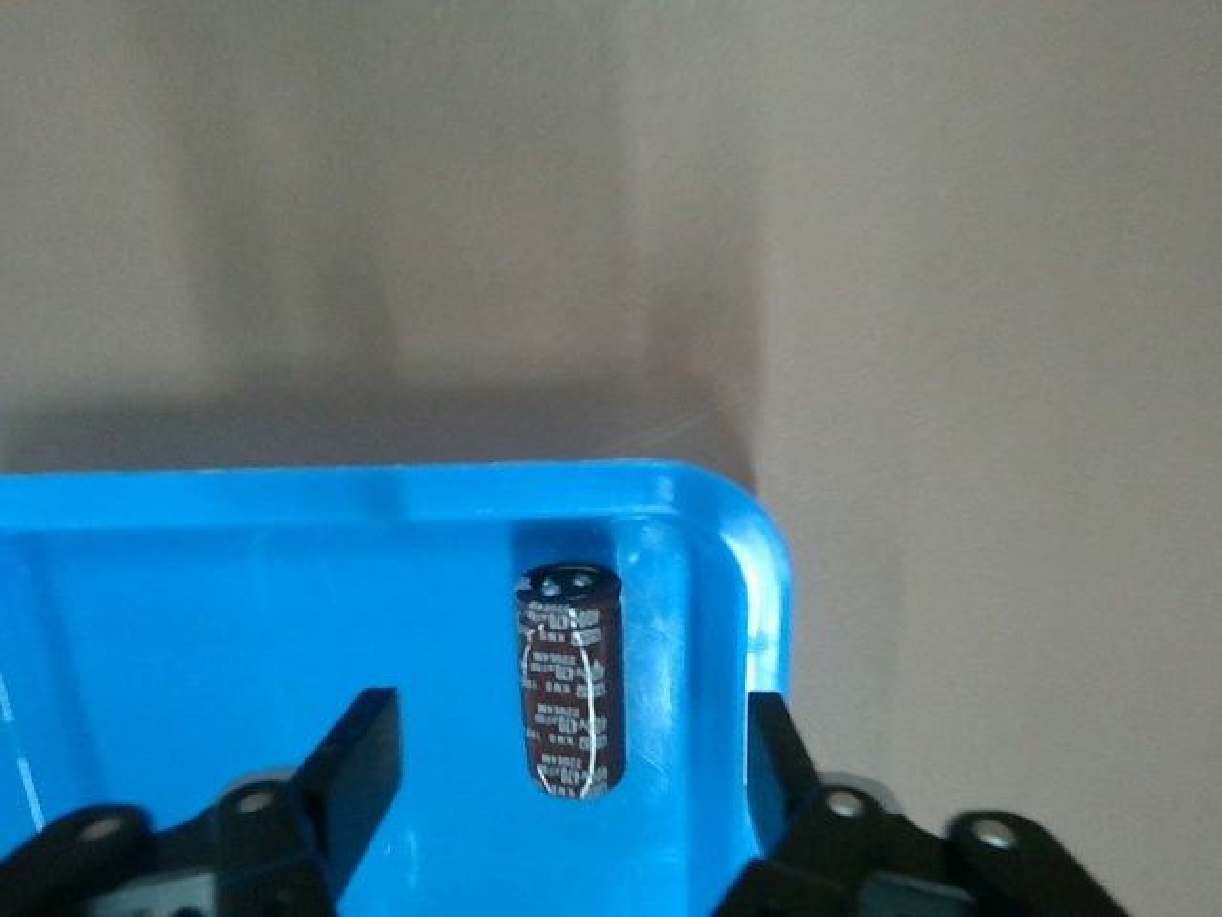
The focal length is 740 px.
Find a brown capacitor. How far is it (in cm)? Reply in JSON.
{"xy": [569, 690], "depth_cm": 19.9}
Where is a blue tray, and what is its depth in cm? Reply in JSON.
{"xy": [289, 497], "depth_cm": 18.2}
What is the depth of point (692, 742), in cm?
23.4
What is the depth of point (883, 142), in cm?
19.1
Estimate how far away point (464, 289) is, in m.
0.20
